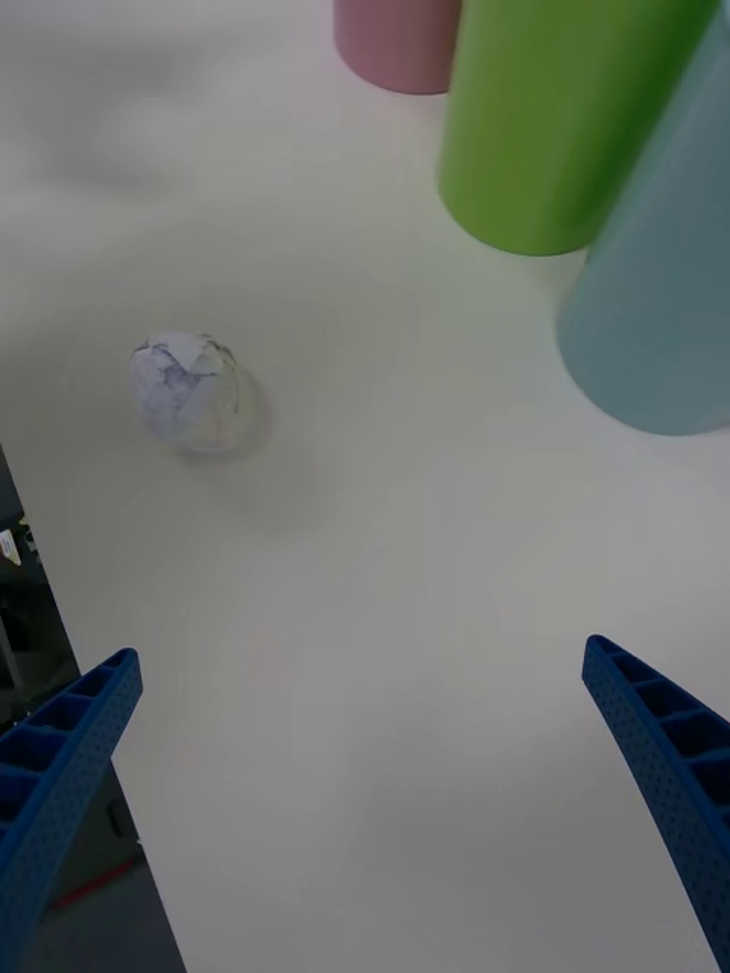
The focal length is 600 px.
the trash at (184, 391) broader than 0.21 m No
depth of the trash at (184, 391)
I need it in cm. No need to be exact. Estimated at 34 cm.
